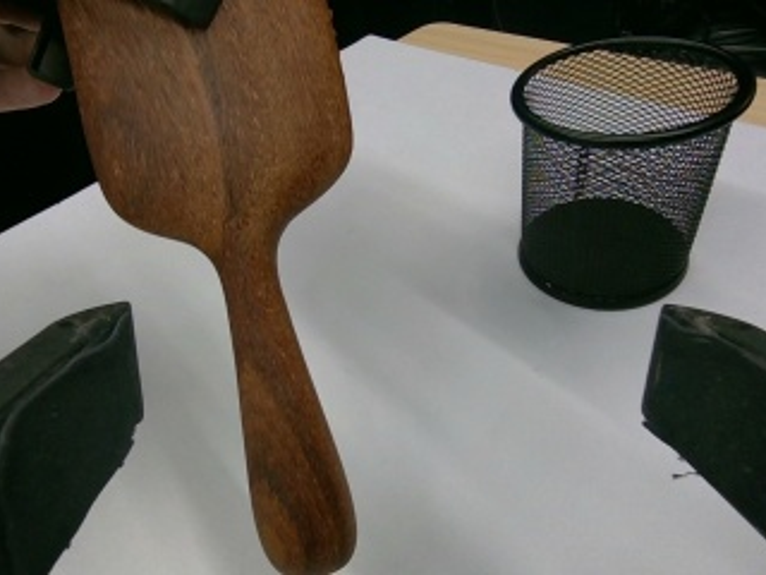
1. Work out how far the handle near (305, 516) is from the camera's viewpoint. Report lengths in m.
From the viewpoint of this photo, the handle near (305, 516) is 0.148 m away.
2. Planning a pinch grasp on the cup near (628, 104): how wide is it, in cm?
The width of the cup near (628, 104) is 8.2 cm.
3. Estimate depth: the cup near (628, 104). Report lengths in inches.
The cup near (628, 104) has a depth from the camera of 9.7 in.
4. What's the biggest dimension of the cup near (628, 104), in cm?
The longest visible dimension of the cup near (628, 104) is 12.4 cm.
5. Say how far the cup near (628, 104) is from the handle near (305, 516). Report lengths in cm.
The 3D distance between the cup near (628, 104) and the handle near (305, 516) comes to 23.2 cm.
